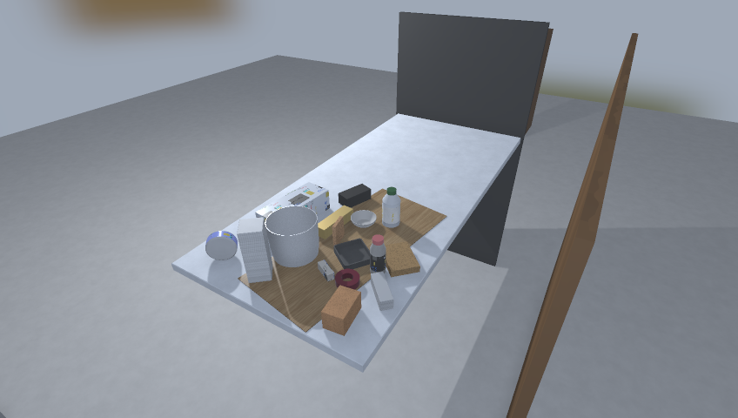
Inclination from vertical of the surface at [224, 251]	0 degrees
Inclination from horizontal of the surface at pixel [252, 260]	90 degrees
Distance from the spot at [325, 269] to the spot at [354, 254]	4.6 inches
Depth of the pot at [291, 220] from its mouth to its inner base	4.5 inches
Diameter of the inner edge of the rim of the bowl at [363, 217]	3.1 inches
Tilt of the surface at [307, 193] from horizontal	0 degrees
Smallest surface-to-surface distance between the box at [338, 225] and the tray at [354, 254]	0.5 inches
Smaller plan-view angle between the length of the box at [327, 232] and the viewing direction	36 degrees
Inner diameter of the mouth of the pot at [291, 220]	5.5 inches
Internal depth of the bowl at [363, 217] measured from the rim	0.9 inches
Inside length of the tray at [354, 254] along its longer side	3.6 inches
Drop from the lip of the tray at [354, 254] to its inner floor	0.6 inches
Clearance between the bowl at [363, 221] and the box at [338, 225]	1.6 inches
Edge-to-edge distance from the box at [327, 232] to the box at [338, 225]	1.0 inches
